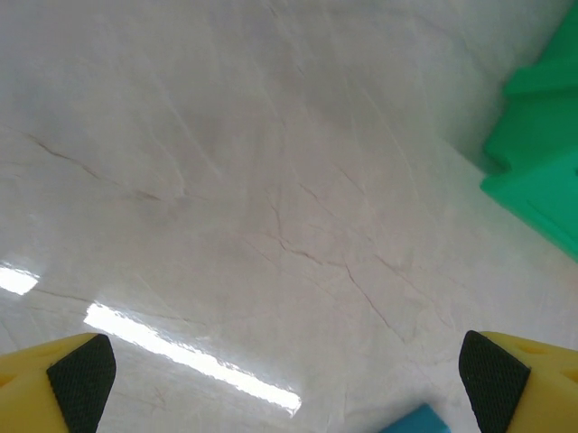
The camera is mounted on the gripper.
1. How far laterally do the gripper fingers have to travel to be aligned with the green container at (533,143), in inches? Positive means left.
-4.2
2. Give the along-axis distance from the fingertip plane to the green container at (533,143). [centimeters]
8.0
